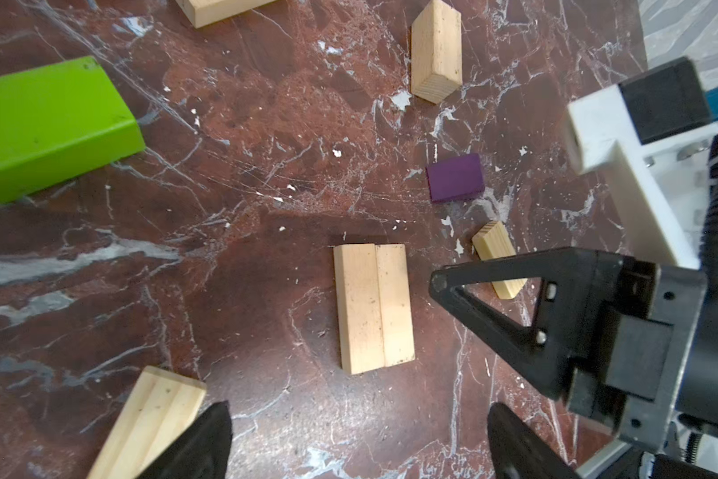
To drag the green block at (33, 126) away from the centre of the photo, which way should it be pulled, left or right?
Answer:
left
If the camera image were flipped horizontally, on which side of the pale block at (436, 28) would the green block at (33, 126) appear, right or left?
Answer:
right
